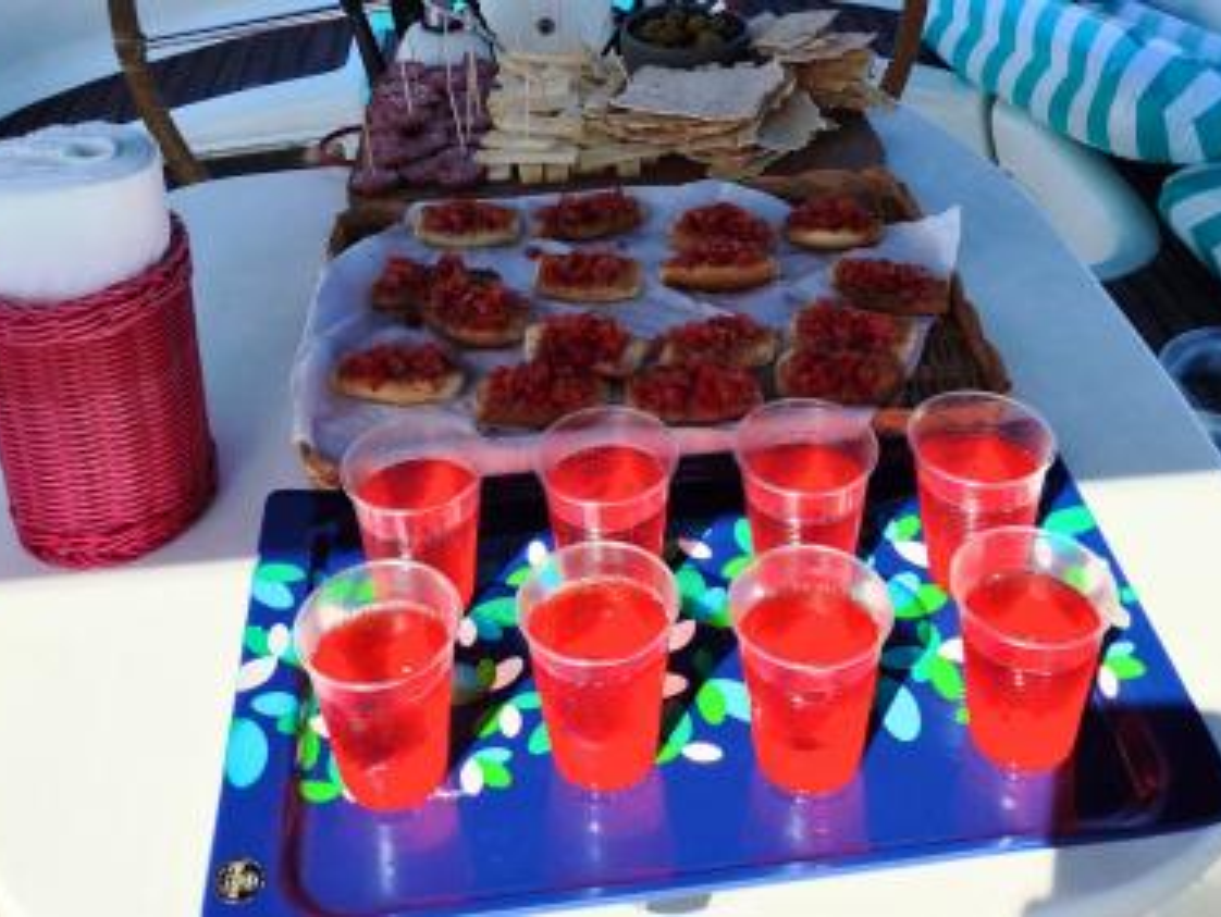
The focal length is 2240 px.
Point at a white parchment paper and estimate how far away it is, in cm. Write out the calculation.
Pixel: (638, 314)
Endpoints: (298, 354), (958, 230)
Apparent size = sqrt((958 - 298)^2 + (354 - 230)^2) = 672 px
Physical size ≈ 41.1 cm
Distance = focal length * physical size / apparent size = 2240 * 41.1 / 672 = 137.0 cm
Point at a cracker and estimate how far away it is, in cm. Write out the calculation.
Pixel: (703, 89)
Endpoints: (612, 102), (785, 79)
Apparent size = sqrt((785 - 612)^2 + (102 - 79)^2) = 175 px
Physical size ≈ 12.5 cm
Distance = focal length * physical size / apparent size = 2240 * 12.5 / 175 = 160.0 cm
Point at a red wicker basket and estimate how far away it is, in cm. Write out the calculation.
Pixel: (96, 412)
Endpoints: (83, 298), (112, 562)
Apparent size = sqrt((112 - 83)^2 + (562 - 298)^2) = 266 px
Physical size ≈ 13.2 cm
Distance = focal length * physical size / apparent size = 2240 * 13.2 / 266 = 111.2 cm
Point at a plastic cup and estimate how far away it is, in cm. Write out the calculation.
Pixel: (599, 657)
Endpoints: (595, 543), (605, 788)
Apparent size = sqrt((605 - 595)^2 + (788 - 543)^2) = 245 px
Physical size ≈ 10.9 cm
Distance = focal length * physical size / apparent size = 2240 * 10.9 / 245 = 99.7 cm
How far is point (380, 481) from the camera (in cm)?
113.2
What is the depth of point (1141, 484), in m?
1.201
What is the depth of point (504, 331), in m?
1.319
